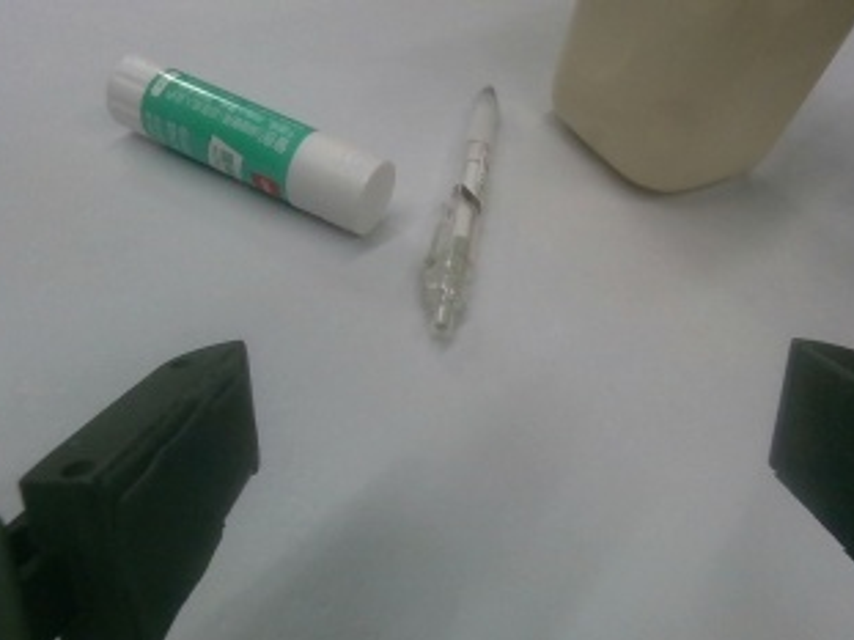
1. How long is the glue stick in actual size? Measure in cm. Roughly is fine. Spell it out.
ten centimetres
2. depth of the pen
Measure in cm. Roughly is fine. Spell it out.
nineteen centimetres
